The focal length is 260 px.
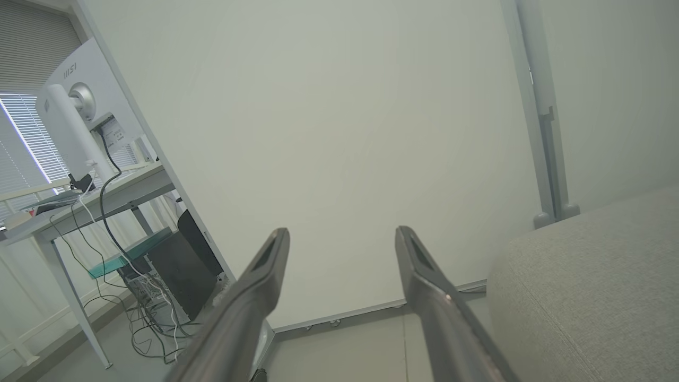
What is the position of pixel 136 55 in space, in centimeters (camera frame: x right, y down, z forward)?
(-53.8, -36.0, 68.8)

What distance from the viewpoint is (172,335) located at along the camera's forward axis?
4.159 ft

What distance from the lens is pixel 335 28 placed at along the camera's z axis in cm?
61.9

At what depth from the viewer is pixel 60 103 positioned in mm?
824

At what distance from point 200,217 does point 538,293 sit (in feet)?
2.769

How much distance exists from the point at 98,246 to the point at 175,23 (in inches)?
74.66

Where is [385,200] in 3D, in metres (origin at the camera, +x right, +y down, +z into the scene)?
(0.136, 0.029, 0.735)

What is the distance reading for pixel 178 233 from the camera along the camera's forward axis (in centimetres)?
155.9

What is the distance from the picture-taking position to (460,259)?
760 millimetres

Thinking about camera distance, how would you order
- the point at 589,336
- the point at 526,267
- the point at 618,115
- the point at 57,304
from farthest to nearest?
the point at 57,304 > the point at 618,115 > the point at 526,267 > the point at 589,336

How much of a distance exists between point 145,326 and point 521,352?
1910mm

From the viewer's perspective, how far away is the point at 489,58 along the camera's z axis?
0.606 m

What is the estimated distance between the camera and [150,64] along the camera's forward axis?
69.1 cm

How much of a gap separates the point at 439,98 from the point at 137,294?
1.580 metres

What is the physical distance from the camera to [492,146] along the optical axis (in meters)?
0.661

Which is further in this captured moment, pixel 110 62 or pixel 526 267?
pixel 110 62

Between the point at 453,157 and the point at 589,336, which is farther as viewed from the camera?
the point at 453,157

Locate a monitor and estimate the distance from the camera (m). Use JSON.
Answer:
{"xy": [79, 153], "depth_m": 0.859}
